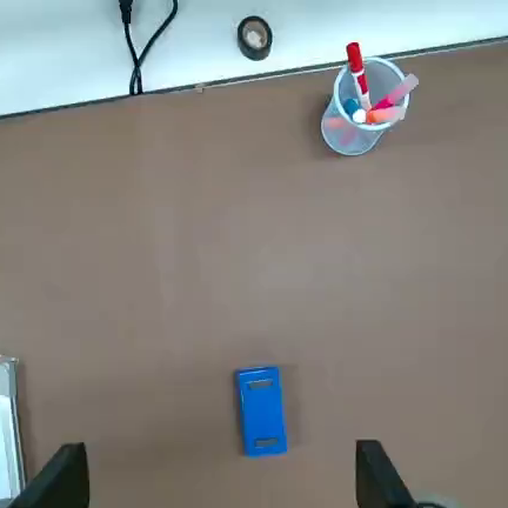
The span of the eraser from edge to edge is 5.9 cm.
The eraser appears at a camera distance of 56.8 cm.
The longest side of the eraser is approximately 11.1 cm.
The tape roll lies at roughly 63.4 cm from the camera.
